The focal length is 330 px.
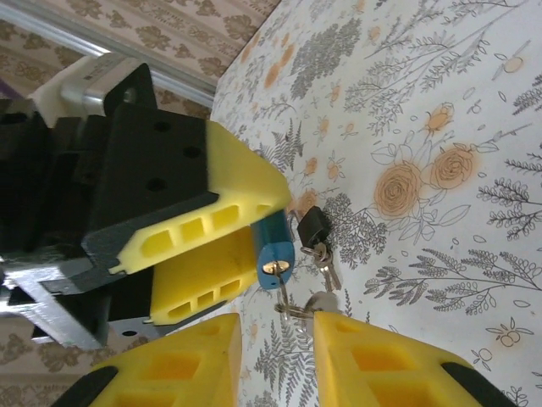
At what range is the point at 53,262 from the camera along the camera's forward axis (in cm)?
8.6

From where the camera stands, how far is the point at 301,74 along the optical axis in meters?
0.411

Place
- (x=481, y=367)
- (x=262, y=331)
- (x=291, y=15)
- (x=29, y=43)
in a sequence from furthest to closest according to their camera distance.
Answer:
1. (x=29, y=43)
2. (x=291, y=15)
3. (x=262, y=331)
4. (x=481, y=367)

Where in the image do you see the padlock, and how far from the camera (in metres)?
[273,242], 0.117 metres

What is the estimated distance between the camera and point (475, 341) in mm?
166

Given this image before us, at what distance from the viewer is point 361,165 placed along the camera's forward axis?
0.900 ft

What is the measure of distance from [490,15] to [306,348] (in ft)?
0.890

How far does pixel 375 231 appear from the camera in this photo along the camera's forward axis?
0.242 meters

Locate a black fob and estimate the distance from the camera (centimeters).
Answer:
(312, 225), 28.9 centimeters

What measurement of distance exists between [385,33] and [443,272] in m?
0.217

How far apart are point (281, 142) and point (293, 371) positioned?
0.254 m

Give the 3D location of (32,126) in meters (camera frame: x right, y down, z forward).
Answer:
(-0.076, -0.024, 0.103)

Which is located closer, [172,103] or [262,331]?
[262,331]

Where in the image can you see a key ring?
(292, 310)

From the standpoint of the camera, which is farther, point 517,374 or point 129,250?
point 517,374

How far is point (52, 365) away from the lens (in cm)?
57.2

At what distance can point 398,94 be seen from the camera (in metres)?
0.259

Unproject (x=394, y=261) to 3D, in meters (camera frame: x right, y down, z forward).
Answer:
(0.081, 0.039, 0.221)

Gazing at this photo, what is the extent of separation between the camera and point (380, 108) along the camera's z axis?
0.894 feet

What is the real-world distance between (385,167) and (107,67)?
0.635ft
